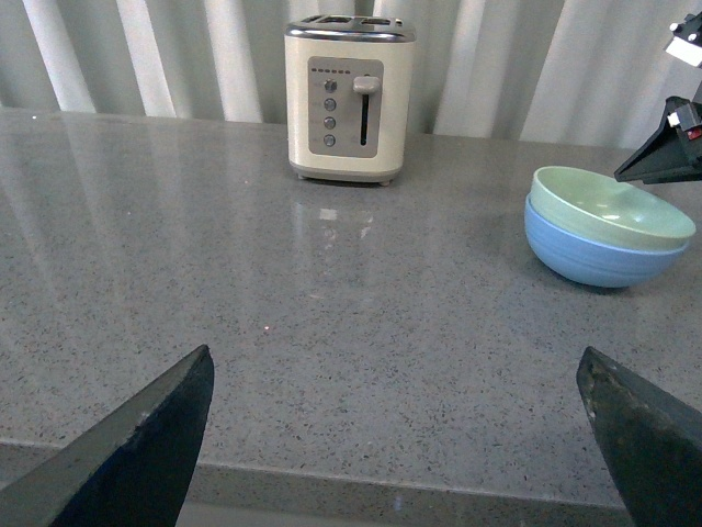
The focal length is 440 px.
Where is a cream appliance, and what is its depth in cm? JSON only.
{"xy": [347, 63], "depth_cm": 47.9}
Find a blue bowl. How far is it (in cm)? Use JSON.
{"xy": [588, 262], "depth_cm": 35.6}
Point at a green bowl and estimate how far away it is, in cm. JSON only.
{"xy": [590, 191], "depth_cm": 43.3}
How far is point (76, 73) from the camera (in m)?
0.814
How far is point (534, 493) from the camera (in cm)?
22.6
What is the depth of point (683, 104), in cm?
34.5
